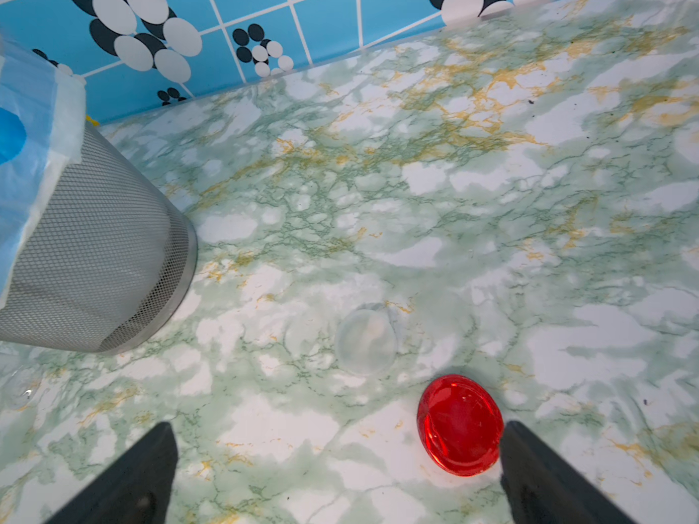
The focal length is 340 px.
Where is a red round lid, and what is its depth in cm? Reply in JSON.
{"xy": [459, 415], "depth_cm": 25.7}
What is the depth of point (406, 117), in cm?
41.8
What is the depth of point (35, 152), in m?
0.187
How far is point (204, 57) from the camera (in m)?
0.534
